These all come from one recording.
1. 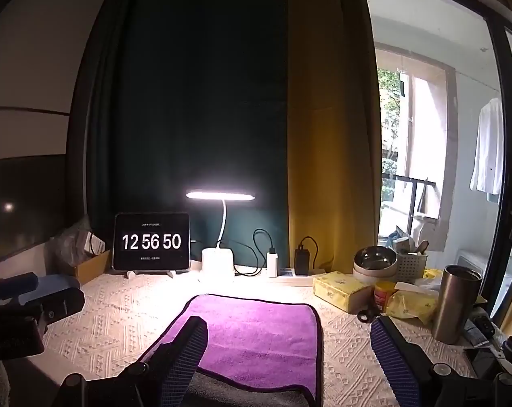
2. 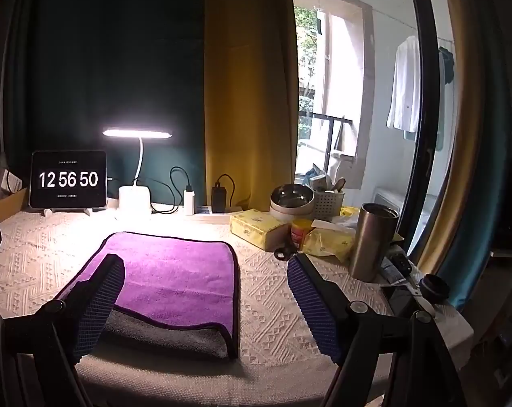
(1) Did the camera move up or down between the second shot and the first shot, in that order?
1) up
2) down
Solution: 1) up
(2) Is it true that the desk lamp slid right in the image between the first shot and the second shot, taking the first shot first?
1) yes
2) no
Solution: 2) no
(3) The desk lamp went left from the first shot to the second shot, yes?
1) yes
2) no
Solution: 1) yes
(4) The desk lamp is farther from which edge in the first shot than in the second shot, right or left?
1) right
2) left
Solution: 2) left
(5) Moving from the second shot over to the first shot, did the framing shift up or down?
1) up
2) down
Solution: 1) up
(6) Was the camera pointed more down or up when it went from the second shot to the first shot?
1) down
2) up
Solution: 2) up
